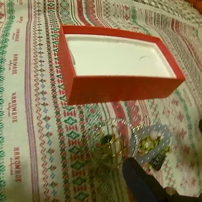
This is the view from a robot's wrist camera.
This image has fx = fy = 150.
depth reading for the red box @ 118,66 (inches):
8.0
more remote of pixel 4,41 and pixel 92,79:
pixel 4,41
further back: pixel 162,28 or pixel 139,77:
pixel 162,28
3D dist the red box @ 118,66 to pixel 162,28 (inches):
12.7
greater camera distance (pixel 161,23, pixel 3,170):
pixel 161,23
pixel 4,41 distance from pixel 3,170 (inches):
8.2
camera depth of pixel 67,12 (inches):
12.0
